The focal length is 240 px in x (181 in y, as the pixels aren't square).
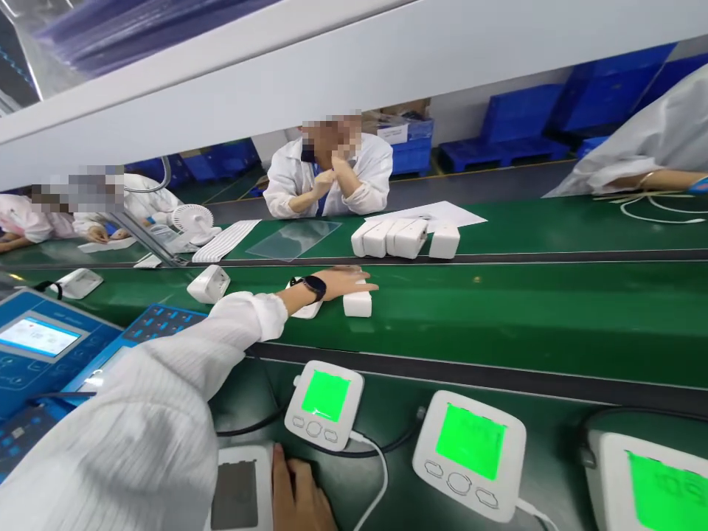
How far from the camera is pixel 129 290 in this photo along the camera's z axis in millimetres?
859

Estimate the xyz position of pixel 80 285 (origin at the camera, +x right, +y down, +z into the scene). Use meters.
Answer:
(-0.980, 0.097, 0.673)

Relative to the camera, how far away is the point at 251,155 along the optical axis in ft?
18.335

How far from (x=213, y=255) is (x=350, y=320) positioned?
574mm

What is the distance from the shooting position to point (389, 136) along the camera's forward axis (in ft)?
9.127

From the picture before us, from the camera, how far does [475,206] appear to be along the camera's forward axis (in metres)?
0.990

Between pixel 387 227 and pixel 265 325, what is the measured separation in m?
0.484

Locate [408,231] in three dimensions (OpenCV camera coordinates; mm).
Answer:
(131, -111, 628)

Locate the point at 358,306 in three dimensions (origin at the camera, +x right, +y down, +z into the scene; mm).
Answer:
(8, 109, 476)

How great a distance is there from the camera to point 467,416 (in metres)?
0.324

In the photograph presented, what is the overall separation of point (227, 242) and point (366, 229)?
54.4 centimetres

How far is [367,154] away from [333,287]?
2.345ft

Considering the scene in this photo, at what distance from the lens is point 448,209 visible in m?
0.874

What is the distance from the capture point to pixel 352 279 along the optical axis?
468mm

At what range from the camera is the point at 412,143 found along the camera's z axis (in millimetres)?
2851

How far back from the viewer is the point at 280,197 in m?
0.900

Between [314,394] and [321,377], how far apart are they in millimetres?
32
